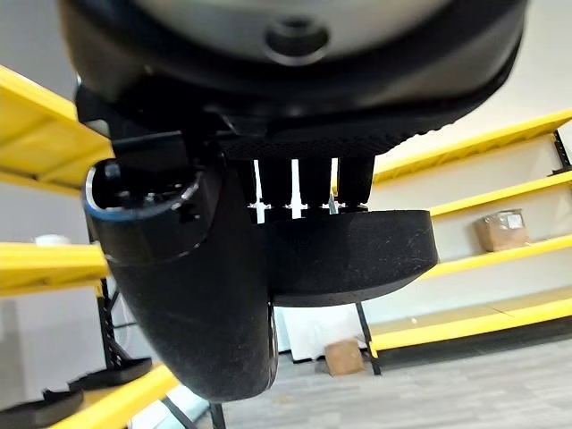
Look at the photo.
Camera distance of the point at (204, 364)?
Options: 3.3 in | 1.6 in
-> 3.3 in
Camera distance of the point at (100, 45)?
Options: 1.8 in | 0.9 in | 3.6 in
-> 1.8 in
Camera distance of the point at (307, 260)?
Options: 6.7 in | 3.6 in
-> 3.6 in
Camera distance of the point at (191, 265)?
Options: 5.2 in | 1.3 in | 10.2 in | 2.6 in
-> 2.6 in
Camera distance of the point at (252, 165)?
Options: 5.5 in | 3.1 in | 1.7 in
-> 5.5 in
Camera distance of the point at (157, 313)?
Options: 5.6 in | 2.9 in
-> 2.9 in
